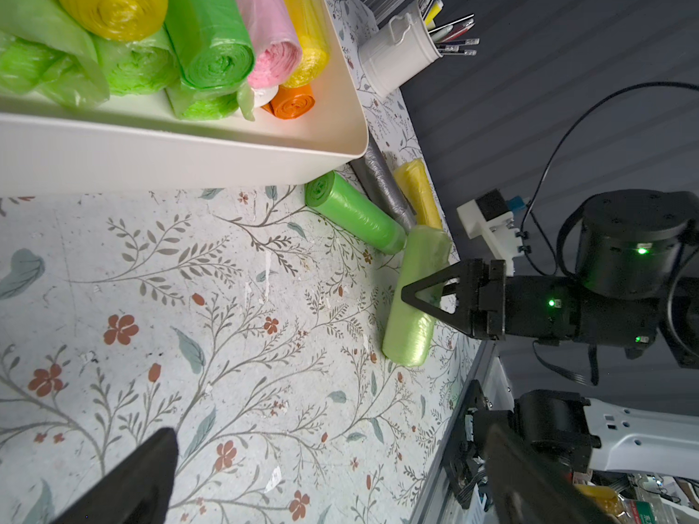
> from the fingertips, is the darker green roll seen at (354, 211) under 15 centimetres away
no
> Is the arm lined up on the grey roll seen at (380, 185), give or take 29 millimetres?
no
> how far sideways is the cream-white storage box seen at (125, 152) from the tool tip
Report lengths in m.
left 0.090 metres
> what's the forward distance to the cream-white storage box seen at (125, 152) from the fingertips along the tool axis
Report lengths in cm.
8.2 centimetres
